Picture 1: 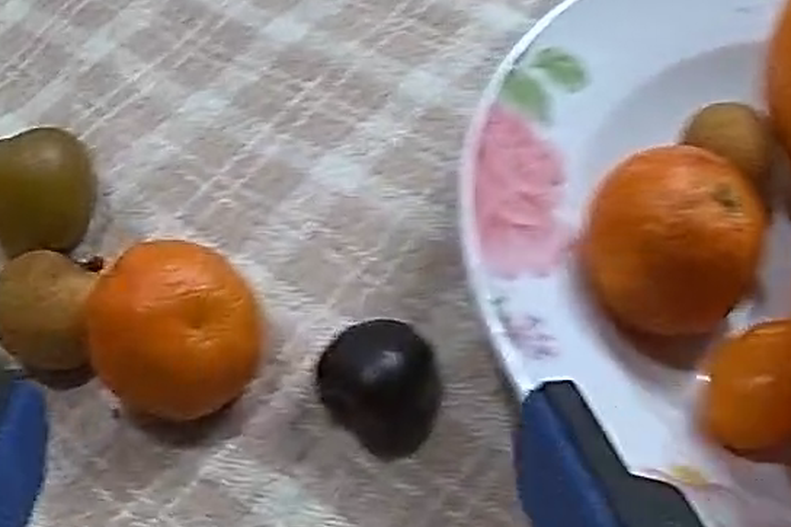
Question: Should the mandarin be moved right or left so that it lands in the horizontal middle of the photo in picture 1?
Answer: Right.

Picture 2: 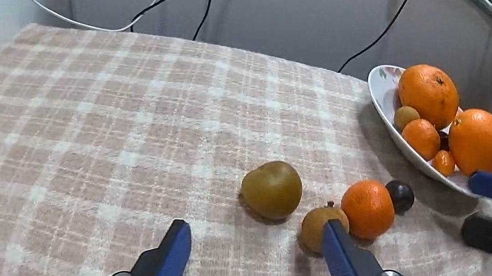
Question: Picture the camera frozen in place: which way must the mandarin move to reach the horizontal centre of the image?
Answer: Left.

